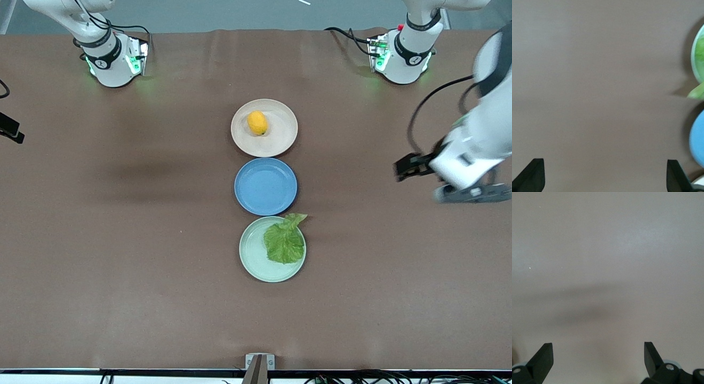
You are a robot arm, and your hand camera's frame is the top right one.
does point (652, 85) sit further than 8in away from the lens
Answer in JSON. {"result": true}
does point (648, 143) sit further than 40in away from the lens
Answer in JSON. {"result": false}
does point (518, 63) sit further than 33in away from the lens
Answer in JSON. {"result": false}
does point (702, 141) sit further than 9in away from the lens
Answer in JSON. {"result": true}
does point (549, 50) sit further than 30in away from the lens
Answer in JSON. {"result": false}
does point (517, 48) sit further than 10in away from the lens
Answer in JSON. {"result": true}
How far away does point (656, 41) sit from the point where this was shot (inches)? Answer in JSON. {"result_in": 18.4}
